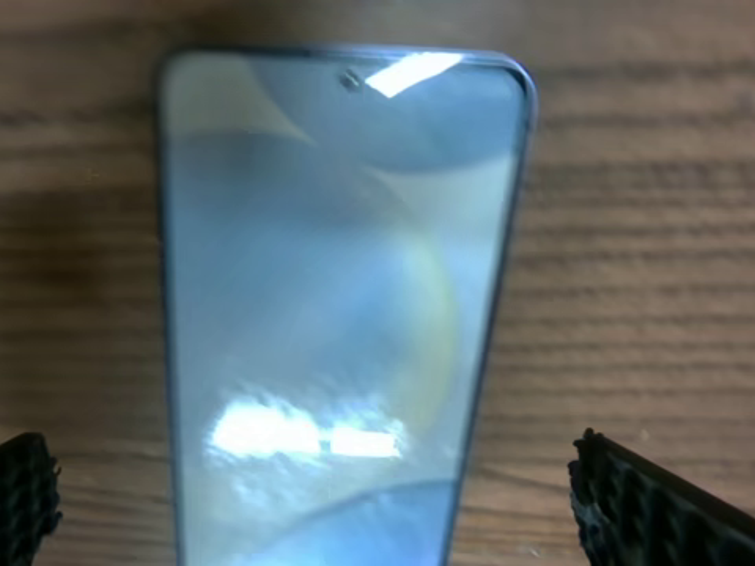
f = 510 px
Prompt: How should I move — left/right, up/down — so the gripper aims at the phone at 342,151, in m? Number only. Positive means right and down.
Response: [+0.01, -0.05]

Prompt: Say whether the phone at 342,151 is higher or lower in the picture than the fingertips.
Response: higher

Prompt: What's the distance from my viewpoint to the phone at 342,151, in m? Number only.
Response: 0.11

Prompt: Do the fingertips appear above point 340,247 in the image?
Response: no

